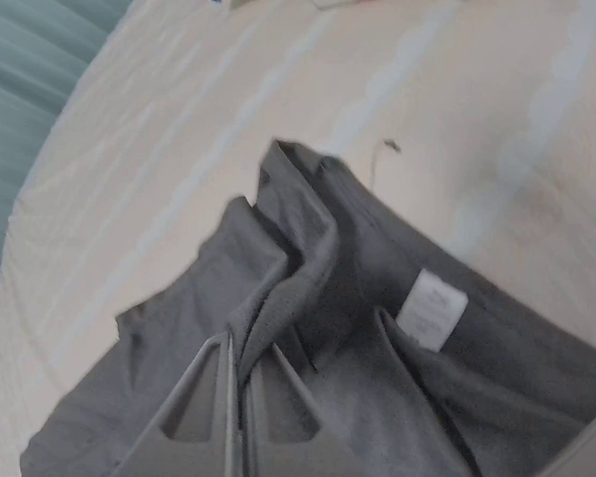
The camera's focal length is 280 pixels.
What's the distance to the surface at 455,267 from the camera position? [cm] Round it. 11 cm
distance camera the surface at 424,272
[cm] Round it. 11 cm
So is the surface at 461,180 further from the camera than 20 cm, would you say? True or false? False
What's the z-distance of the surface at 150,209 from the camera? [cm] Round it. 22 cm
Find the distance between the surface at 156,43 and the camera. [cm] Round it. 33 cm
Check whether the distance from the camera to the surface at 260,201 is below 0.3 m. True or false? True
